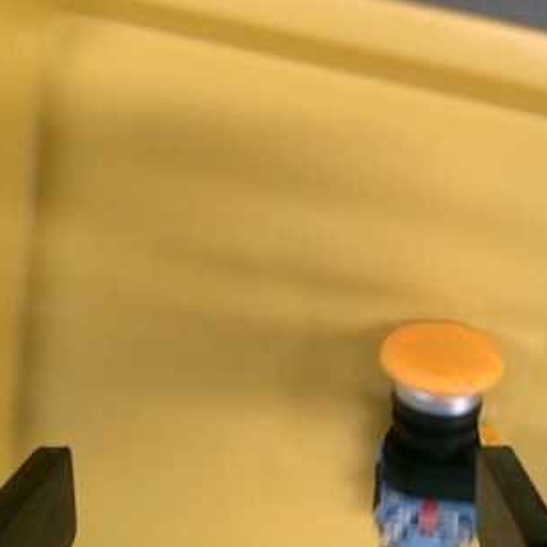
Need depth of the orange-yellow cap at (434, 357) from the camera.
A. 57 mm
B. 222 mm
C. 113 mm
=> B
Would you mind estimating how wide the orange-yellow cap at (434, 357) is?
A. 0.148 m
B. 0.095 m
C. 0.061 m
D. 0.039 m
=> D
